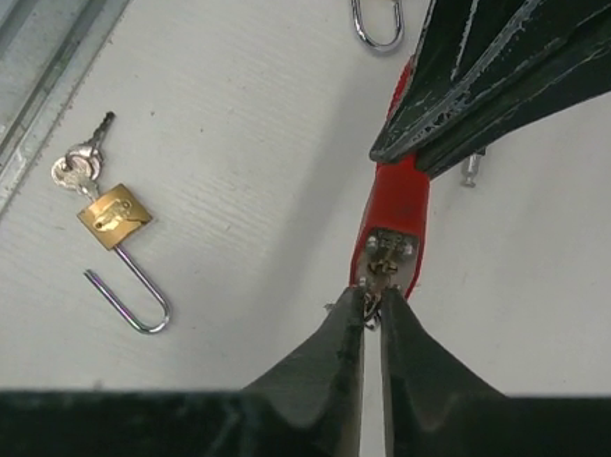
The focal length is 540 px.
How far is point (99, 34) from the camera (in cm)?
31.3
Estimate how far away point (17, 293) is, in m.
0.293
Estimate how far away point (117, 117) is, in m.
0.313
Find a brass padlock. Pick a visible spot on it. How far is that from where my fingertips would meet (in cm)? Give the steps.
Where the fingertips would meet: pixel (373, 301), depth: about 14.9 cm
Brass padlock: pixel (115, 215), depth: about 29.9 cm
Ahead = object depth - fingertip depth = 29.9 - 14.9 = 15.0 cm
Right of the fingertips: about -14.5 cm
Down from the fingertips: about -3.0 cm
Distance = sqrt(ahead^2 + right^2 + down^2) = sqrt(15.0^2 + (-14.5)^2 + (-3.0)^2) = 21.1 cm
